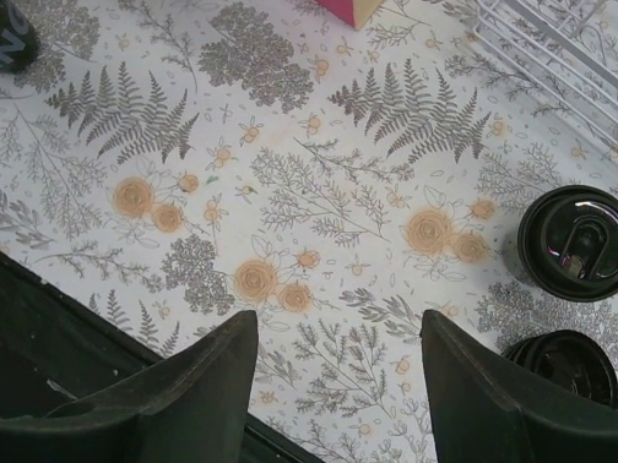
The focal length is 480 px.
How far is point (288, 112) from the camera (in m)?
0.475
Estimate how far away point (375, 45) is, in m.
0.478
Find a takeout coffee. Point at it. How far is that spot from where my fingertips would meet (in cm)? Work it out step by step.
Where the fingertips would meet: pixel (338, 320), depth ≈ 14.9 cm
Takeout coffee: pixel (579, 241), depth ≈ 35.1 cm
Forward = object depth − fingertip depth = 35.1 − 14.9 = 20.2 cm
Right of the fingertips ≈ 17.5 cm
Down from the fingertips ≈ -3.2 cm
Total distance = √(forward² + right² + down²) = √(20.2² + 17.5² + (-3.2)²) = 26.9 cm
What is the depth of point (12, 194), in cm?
47.7
